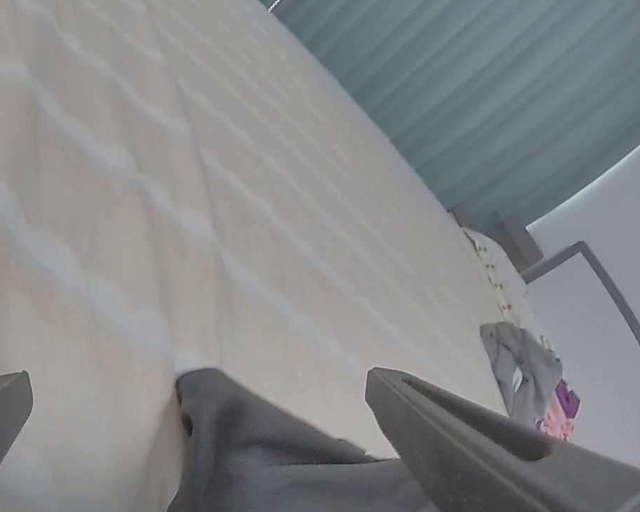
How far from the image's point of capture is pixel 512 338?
79.5 centimetres

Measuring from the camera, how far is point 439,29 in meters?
1.349

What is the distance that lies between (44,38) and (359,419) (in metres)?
0.336

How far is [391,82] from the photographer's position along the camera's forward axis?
149.0 centimetres

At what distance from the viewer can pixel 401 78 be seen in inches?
58.24

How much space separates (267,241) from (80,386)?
0.173 m

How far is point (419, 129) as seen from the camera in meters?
1.641

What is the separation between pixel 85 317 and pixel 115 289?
0.020 metres

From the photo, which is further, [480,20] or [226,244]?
[480,20]

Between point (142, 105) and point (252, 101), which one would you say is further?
point (252, 101)

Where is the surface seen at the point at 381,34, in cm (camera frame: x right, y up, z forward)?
(29.2, 86.5, 135.7)

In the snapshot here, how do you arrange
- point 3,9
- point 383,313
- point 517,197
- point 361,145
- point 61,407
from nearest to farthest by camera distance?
point 61,407 < point 3,9 < point 383,313 < point 361,145 < point 517,197

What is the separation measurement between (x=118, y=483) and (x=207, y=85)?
12.93 inches

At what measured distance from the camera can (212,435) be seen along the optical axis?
130mm

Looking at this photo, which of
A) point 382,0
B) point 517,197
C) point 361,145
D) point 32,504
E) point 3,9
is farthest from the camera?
point 517,197

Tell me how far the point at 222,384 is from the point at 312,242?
0.195 m

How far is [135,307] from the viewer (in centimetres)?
14.4

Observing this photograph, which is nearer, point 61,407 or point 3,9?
point 61,407

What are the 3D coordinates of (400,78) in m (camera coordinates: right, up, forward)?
(0.374, 0.727, 1.479)

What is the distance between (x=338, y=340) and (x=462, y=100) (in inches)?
62.77

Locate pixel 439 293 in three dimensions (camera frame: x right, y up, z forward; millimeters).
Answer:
(205, -65, 648)

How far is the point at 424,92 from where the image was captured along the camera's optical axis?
1.525m

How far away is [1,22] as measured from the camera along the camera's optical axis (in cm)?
13.3
